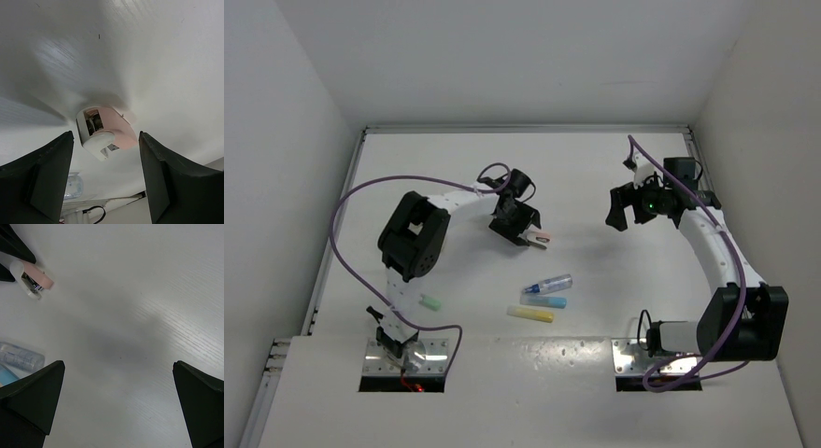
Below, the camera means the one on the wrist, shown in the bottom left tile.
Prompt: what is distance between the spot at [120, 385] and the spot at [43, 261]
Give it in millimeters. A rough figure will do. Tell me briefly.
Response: Roughly 246mm in a straight line.

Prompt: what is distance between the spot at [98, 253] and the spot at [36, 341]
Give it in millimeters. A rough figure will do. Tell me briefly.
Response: Roughly 183mm in a straight line.

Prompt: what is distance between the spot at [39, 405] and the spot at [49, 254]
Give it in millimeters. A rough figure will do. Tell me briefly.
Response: Roughly 281mm in a straight line.

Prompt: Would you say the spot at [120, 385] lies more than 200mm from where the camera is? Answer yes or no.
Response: yes

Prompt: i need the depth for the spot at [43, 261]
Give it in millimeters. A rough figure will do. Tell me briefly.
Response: 317mm from the camera.

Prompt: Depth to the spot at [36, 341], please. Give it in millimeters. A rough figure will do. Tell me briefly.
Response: Close to 330mm.

